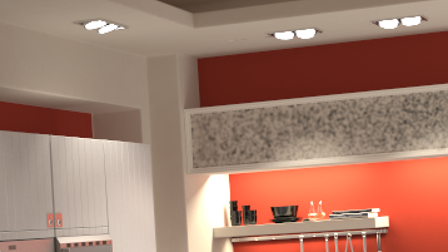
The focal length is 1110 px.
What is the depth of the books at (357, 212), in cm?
879.6
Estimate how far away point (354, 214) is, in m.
8.759
